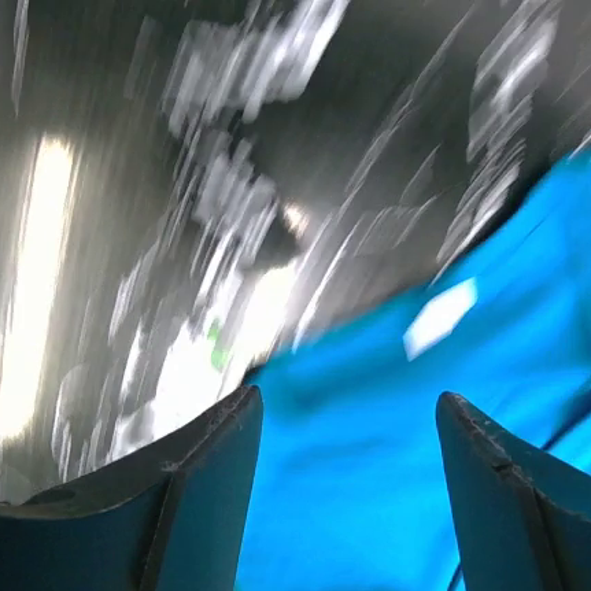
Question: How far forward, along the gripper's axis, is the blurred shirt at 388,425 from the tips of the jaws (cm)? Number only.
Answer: 5.3

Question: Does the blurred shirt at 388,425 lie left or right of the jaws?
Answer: right

